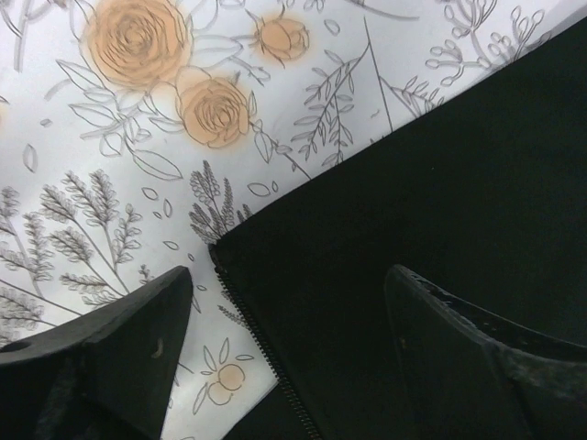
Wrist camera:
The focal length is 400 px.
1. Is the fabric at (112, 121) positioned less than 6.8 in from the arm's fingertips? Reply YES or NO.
YES
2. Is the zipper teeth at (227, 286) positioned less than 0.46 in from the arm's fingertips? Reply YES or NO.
NO
